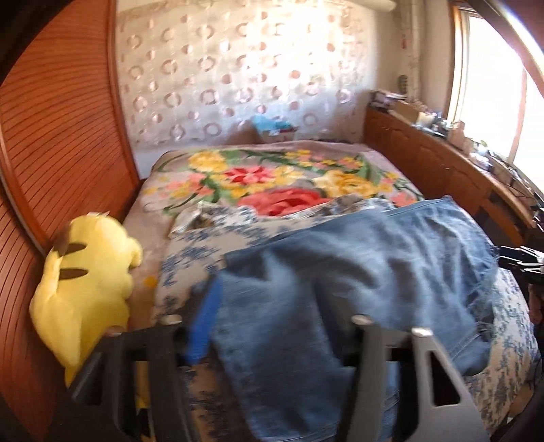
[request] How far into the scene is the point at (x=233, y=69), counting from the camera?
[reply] 133.0 centimeters.
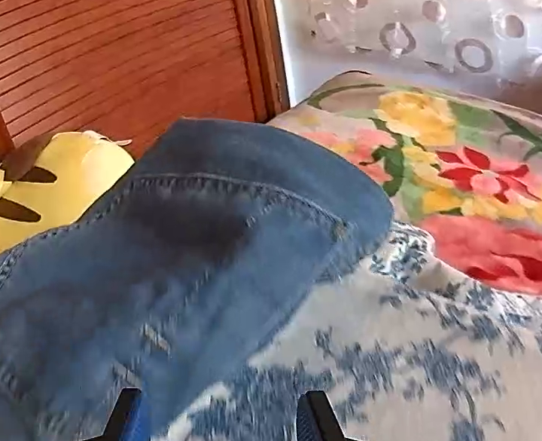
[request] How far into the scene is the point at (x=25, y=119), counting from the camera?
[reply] 64.7 centimeters.
